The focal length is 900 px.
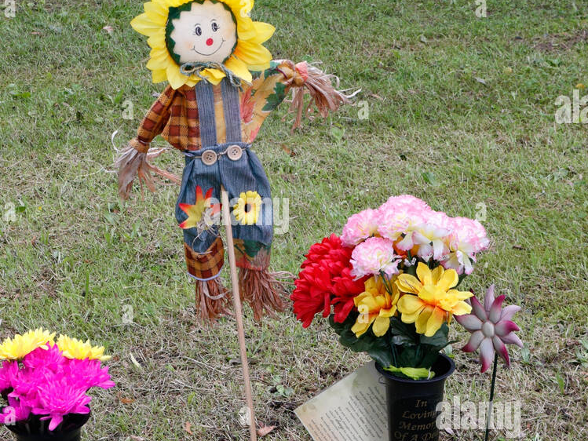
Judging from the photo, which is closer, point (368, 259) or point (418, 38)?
point (368, 259)

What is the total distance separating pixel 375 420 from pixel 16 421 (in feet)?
3.64

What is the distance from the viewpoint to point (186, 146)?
2767 mm

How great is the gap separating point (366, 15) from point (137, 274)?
3757 millimetres

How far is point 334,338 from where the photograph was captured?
3664 mm

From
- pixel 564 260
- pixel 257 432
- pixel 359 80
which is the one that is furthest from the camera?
pixel 359 80

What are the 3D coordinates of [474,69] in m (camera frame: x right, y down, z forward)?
(1.21, -1.01, 6.17)

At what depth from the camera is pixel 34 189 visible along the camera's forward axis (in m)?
4.76

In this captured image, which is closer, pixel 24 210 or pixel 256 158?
pixel 256 158

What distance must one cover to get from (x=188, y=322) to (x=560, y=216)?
196 cm

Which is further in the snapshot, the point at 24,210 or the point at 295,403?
the point at 24,210

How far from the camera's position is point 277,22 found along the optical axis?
6796 mm

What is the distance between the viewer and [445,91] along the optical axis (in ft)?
19.4

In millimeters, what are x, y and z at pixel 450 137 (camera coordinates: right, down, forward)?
(912, -483, 5363)

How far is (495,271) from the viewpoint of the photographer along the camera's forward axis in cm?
406

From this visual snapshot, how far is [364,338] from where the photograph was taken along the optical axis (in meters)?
2.64

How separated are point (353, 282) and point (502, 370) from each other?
113 centimetres

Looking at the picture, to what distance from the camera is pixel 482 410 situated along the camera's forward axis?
325cm

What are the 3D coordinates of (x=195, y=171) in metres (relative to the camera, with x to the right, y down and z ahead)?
(-0.30, -0.15, 2.75)

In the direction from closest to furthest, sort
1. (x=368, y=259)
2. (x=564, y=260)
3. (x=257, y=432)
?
(x=368, y=259) < (x=257, y=432) < (x=564, y=260)

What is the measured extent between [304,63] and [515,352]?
145 centimetres

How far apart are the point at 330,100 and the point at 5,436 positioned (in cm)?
162

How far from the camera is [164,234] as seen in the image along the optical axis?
4.40 m
